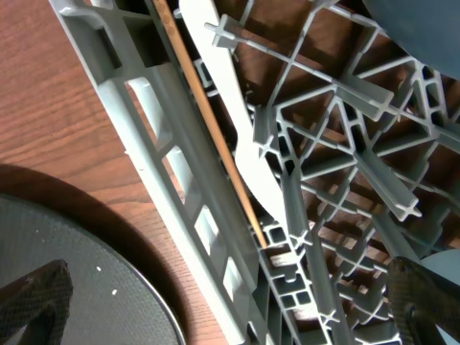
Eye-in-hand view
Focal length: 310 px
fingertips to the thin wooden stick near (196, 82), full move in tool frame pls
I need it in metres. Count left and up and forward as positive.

+0.022, +0.039, +0.137

